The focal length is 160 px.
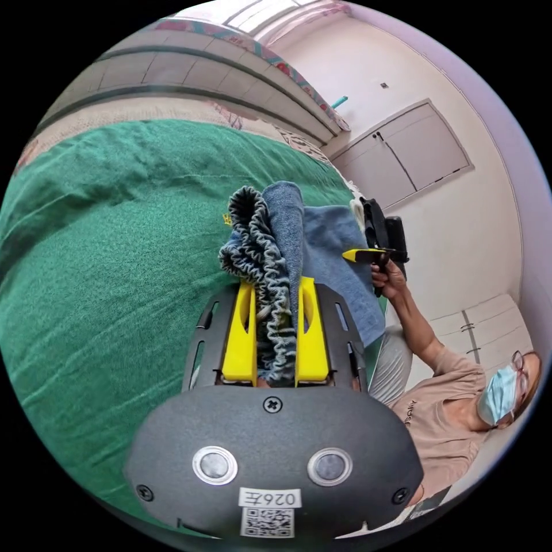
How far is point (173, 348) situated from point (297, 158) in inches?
28.38

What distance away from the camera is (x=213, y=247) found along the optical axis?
22.4 cm

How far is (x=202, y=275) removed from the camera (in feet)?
0.65

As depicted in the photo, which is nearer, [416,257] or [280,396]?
[280,396]

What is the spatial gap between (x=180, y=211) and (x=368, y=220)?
880 millimetres

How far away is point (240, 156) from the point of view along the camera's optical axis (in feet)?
1.05

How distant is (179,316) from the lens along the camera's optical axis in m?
0.16

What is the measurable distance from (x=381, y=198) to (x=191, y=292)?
10.018 ft

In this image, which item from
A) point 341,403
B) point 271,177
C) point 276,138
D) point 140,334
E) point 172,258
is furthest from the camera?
point 276,138

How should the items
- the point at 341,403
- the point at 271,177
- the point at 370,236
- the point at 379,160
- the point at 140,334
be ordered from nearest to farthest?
1. the point at 341,403
2. the point at 140,334
3. the point at 271,177
4. the point at 370,236
5. the point at 379,160

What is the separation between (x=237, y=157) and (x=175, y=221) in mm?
247

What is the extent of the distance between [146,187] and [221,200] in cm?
13.4

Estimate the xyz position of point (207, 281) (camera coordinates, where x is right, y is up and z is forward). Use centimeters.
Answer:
(-9.2, 0.0, 20.1)

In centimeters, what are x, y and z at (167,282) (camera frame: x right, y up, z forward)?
(-13.1, -0.1, 16.6)

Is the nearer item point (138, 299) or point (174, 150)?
point (138, 299)

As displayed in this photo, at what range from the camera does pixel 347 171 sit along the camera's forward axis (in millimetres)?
2199

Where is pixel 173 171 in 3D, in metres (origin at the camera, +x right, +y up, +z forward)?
(-0.178, 0.188, 0.205)

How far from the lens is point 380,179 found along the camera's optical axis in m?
2.00

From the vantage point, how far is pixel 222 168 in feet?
0.91

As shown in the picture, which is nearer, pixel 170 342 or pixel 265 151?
pixel 170 342

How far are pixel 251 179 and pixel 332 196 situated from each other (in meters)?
0.48

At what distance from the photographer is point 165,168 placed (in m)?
0.19

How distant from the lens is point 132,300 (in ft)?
0.44
